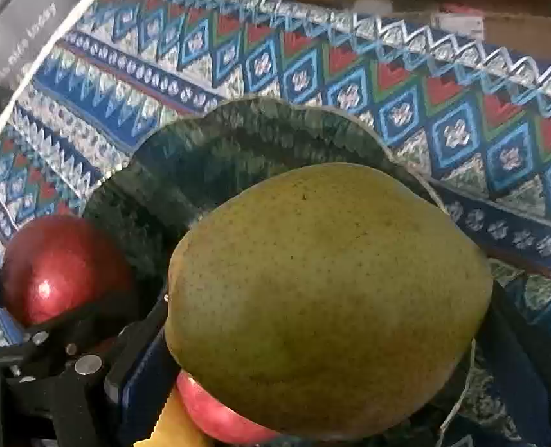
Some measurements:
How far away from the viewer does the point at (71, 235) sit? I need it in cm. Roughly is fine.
16
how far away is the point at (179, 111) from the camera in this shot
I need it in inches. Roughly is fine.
12
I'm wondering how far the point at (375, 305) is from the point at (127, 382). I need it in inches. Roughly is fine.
2
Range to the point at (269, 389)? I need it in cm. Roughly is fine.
8
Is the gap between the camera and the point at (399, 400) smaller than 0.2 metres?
yep
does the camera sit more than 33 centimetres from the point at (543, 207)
nope
